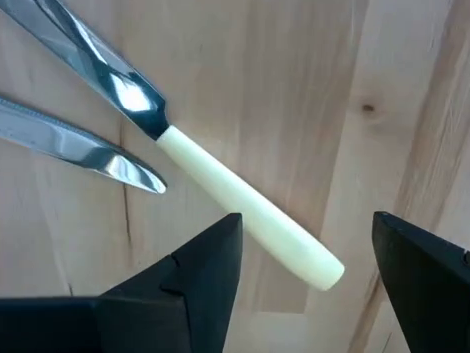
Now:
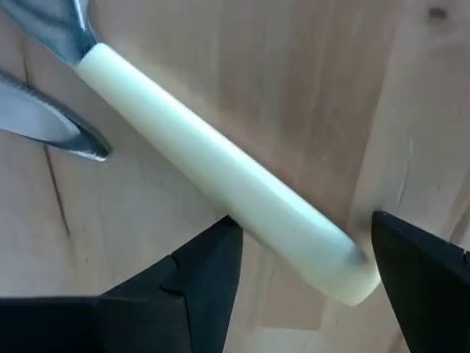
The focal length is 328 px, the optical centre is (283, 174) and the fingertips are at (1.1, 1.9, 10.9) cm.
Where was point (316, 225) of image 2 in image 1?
[297, 232]
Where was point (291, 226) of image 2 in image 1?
[282, 234]
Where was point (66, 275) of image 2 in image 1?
[123, 274]
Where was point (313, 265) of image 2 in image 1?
[296, 261]
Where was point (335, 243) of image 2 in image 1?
[310, 244]
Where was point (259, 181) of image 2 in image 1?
[261, 205]
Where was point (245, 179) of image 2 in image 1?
[253, 204]
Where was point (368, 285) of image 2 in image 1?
[337, 275]
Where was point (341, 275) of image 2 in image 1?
[316, 268]
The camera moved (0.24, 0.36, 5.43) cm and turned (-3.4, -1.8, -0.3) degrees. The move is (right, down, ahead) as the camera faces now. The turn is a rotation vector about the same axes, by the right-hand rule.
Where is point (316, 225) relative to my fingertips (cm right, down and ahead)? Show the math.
In image 1: (297, 232)
Lens distortion: small, but the shift is too small to rely on once the turn is undone
Depth ≈ 9.8 cm
Right of the camera = (x - centre x) * depth / focal length = (316 - 283) * 9.8 / 328 = 1.0 cm
Down from the camera = (y - centre y) * depth / focal length = (225 - 174) * 9.8 / 328 = 1.5 cm
Offset = (right, down, depth) - fingertips = (1.0, 1.5, 9.8) - (1.1, 1.9, 10.9) = (-0.1, -0.4, -1.1) cm
If I closed now, would that point be between the fingertips? yes
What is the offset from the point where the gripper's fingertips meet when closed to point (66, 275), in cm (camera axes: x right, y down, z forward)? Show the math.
In image 1: (123, 274)
Lens distortion: small
Without the rotation = (123, 274) rotated by (3.4, 1.8, 0.3) degrees = (138, 251)
Shift in x = 138 - 66 = 72 px
Pixels from centre = 138 - 283 = -145 px
Depth = (focal length * move right - pixels from centre * move ahead) / shift = (328 * 0.24 - (-145) * 5.43) / 72 = (78.72 - (-787.35)) / 72 = 866.07 / 72 = 12.0 cm
Right of the camera = (x - centre x) * depth / focal length = (66 - 283) * 12.0 / 328 = -7.9 cm
Down from the camera = (y - centre y) * depth / focal length = (275 - 174) * 12.0 / 328 = 3.7 cm
Offset = (right, down, depth) - fingertips = (-7.9, 3.7, 12.0) - (1.1, 1.9, 10.9) = (-9.0, 1.8, 1.1) cm
If I closed now, would that point be between the fingertips? no
